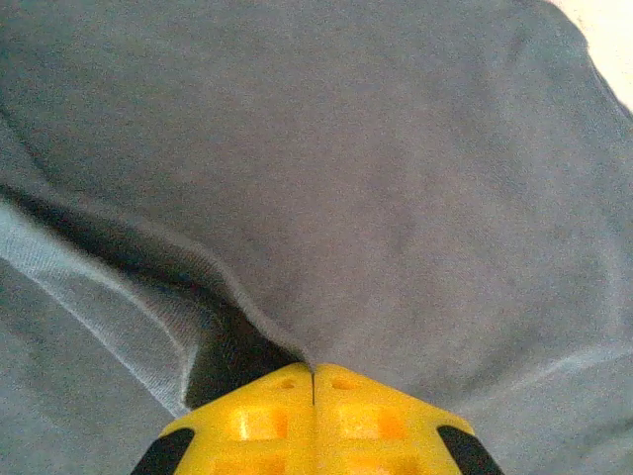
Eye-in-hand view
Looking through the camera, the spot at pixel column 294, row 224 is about 13.7 cm away.
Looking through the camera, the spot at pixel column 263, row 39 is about 12.1 cm away.
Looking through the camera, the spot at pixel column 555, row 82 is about 15.1 cm away.
